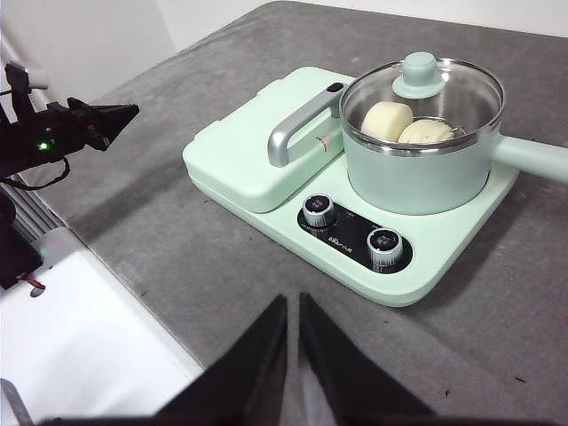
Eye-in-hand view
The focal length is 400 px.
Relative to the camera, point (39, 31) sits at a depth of 131.5 cm.
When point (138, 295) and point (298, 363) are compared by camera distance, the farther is point (138, 295).
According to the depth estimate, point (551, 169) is 35.0 cm from the camera.
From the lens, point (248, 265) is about 48.2 cm away.
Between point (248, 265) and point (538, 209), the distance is 33.9 cm.
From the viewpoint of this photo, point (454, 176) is 37.7 cm away.
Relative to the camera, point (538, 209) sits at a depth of 45.7 cm.
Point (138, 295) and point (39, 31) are 125.9 cm apart.
